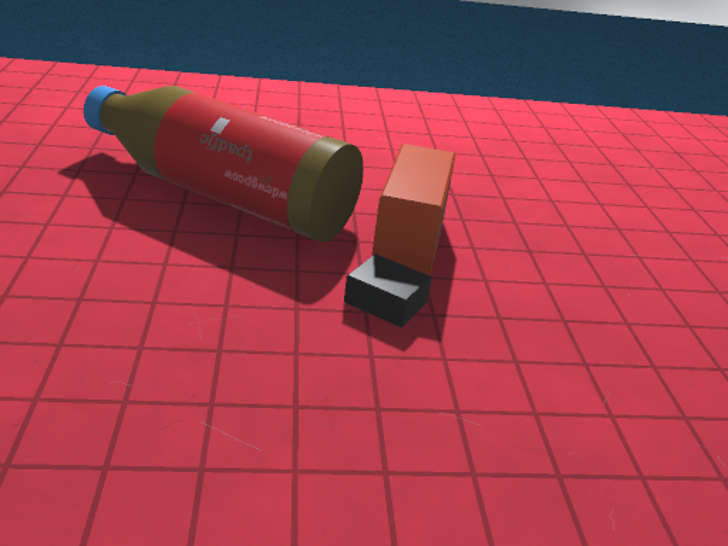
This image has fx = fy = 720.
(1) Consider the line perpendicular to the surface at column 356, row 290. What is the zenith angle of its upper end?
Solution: 90°
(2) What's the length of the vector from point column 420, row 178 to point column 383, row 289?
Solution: 7.7 centimeters
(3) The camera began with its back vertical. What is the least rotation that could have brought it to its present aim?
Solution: 33°
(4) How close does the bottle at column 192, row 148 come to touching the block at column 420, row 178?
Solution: 1.9 centimeters
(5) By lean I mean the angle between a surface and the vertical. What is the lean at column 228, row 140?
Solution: 45°
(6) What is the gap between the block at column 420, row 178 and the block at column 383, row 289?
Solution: 0.7 centimeters
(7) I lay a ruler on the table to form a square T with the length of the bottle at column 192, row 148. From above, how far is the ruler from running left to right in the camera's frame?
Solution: 64°
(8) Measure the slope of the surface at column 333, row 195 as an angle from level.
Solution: 90°
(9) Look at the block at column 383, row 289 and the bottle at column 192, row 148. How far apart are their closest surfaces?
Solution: 4.0 centimeters
